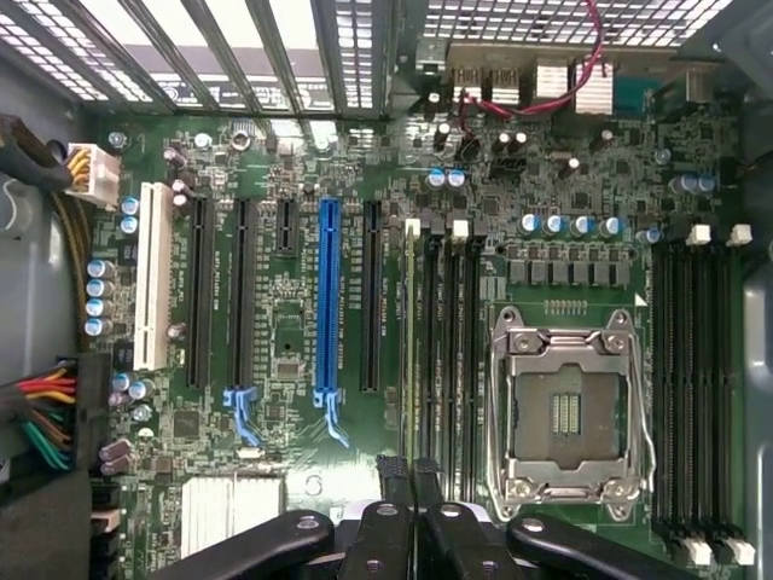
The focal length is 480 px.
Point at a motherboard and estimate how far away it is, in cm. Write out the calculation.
Position in the image: (498, 301)
Edge pixels: (92, 343), (739, 341)
Apparent size = √((739 − 92)² + (343 − 341)²) = 647 px
Real size ≈ 31.9 cm
Distance from the camera = focal length × real size ÷ apparent size = 480 × 31.9 ÷ 647 = 23.7 cm
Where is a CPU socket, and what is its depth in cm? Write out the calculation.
Position in the image: (568, 438)
Edge pixels: (570, 329), (570, 502)
Apparent size = 502 − 329 = 173 px
Real size ≈ 8.3 cm
Distance from the camera = focal length × real size ÷ apparent size = 480 × 8.3 ÷ 173 = 23.0 cm
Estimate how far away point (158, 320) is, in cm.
21.9
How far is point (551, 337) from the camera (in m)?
0.230
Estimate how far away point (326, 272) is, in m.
0.225
